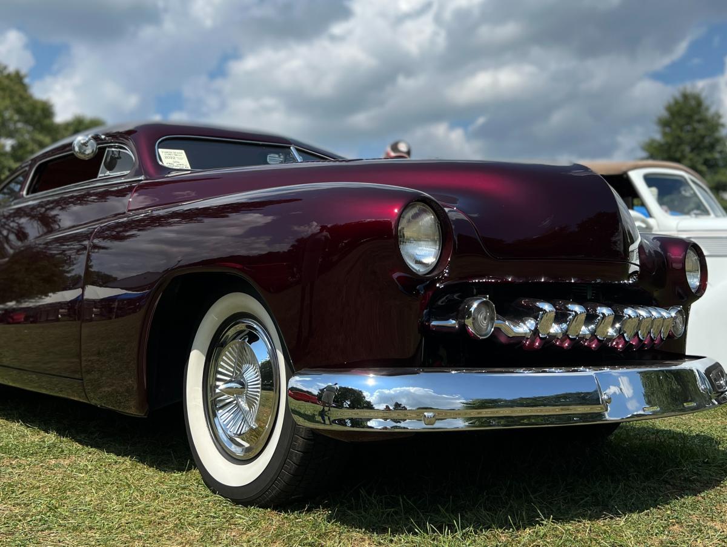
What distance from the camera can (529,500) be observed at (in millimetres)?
2291

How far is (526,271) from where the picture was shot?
89.9 inches

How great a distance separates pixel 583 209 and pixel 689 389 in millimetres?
684

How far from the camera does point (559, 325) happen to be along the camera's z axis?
2.19 metres

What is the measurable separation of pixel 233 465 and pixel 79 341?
0.92 m

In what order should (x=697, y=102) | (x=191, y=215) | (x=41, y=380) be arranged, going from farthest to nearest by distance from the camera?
1. (x=697, y=102)
2. (x=41, y=380)
3. (x=191, y=215)

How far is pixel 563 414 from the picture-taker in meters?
1.95

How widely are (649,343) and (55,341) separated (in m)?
2.31

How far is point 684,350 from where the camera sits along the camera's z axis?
2838 mm

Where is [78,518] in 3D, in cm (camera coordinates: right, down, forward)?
(-86, 74, 218)

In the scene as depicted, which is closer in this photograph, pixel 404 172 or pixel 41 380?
pixel 404 172

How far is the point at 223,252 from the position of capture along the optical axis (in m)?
2.23

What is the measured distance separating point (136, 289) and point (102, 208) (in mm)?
819

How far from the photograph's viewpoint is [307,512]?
2199 mm

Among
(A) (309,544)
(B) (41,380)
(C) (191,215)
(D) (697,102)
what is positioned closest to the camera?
(A) (309,544)

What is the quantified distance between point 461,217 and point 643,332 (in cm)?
76

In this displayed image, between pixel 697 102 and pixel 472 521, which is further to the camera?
pixel 697 102

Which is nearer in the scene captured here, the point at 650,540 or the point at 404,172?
the point at 650,540

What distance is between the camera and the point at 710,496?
2.38 metres

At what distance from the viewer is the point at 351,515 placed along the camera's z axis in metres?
2.15

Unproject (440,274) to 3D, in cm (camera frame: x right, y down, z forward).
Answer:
(22, 0, 206)

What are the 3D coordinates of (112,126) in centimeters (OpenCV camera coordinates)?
(-127, -74, 366)

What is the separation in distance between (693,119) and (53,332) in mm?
41046
